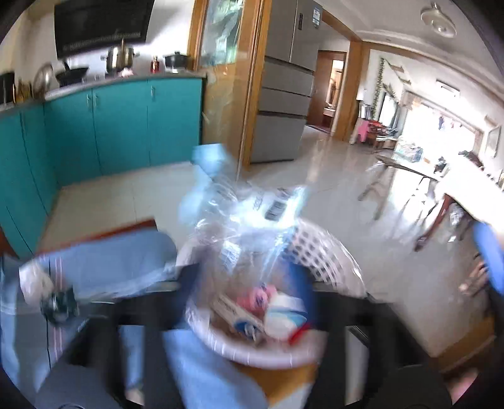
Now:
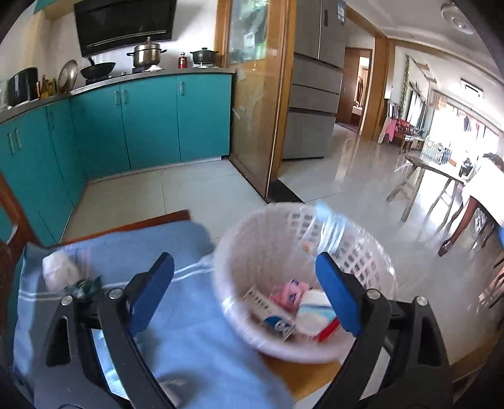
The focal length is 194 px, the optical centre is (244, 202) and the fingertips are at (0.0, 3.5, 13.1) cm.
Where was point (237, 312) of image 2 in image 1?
[203, 318]
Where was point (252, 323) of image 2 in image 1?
[219, 330]
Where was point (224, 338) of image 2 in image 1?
[191, 344]
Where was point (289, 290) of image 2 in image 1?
[256, 294]
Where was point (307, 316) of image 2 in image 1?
[276, 320]
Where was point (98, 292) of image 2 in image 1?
[71, 304]
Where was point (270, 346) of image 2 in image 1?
[240, 352]
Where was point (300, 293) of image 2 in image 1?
[267, 296]
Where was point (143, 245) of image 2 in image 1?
[111, 255]
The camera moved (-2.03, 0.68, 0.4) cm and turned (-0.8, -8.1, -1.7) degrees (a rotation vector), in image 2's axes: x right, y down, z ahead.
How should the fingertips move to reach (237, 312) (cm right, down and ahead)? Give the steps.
In image 1: (203, 318)
Lens distortion: too large to triangulate
Estimated depth ≈ 18.2 cm
Right of the camera ≈ -0.7 cm
Down from the camera ≈ 11.6 cm
From the fingertips = (right, down, depth) - fingertips = (-0.7, 11.6, 18.2) - (0.0, 3.5, 13.1) = (-0.7, 8.1, 5.1) cm
Would the fingertips close on that exact spot? no
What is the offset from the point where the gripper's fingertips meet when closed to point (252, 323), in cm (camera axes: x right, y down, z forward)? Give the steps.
In image 1: (219, 330)
Lens distortion: too large to triangulate
Estimated depth ≈ 17.4 cm
Right of the camera ≈ 0.9 cm
Down from the camera ≈ 12.6 cm
From the fingertips = (right, down, depth) - fingertips = (0.9, 12.6, 17.4) - (0.0, 3.5, 13.1) = (0.9, 9.1, 4.3) cm
Would the fingertips close on that exact spot? no
